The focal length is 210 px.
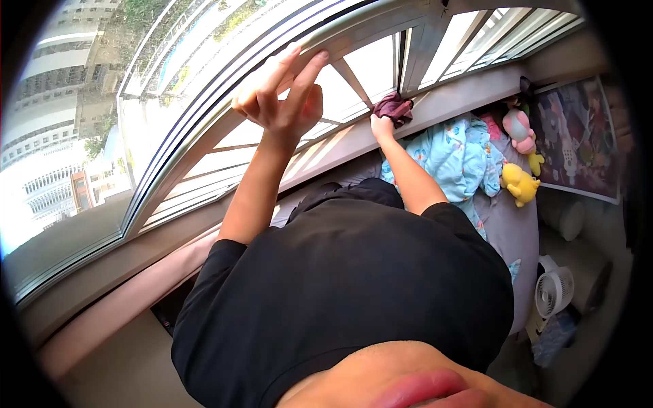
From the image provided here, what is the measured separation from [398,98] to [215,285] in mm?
695

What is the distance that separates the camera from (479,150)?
0.627m

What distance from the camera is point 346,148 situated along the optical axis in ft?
2.711

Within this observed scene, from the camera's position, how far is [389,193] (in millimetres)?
618

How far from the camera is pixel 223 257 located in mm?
333

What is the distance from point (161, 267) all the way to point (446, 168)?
1.267 meters

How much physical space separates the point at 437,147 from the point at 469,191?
9.03 inches

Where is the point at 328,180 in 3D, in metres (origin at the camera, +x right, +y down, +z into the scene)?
(0.049, -0.099, 1.070)

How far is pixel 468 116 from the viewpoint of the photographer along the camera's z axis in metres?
0.689

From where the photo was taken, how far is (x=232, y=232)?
371 mm

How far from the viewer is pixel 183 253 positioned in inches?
30.25

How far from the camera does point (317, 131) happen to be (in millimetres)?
752

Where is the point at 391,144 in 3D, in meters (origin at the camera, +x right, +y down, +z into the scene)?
(0.206, -0.159, 0.558)

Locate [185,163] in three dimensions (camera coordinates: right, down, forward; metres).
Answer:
(-0.237, -0.065, 0.316)

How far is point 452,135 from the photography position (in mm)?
675
